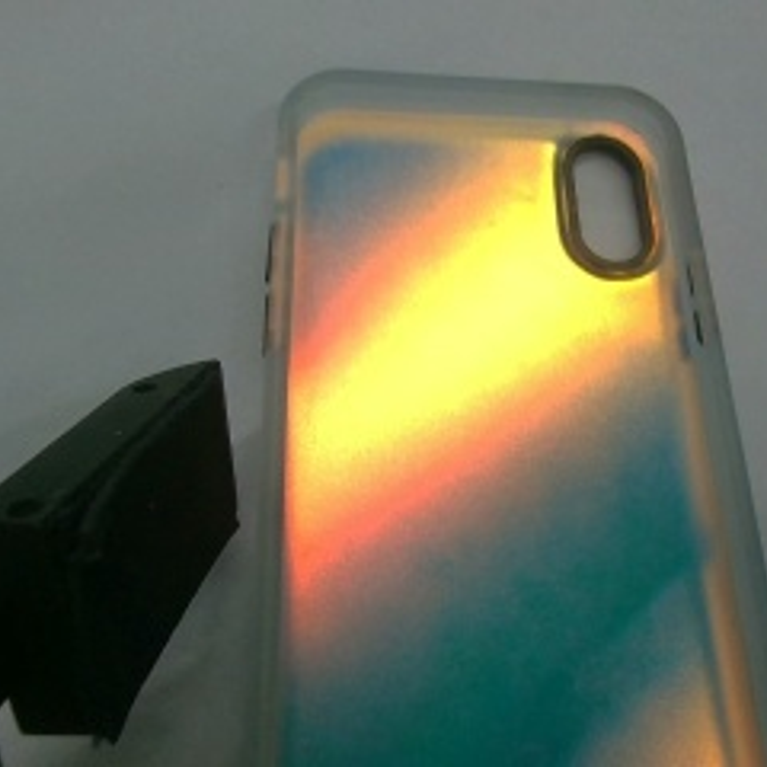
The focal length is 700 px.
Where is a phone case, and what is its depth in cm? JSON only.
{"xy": [519, 612], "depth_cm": 10.6}
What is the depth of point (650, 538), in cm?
11.3
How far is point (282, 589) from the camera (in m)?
0.101
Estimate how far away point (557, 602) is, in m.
0.107
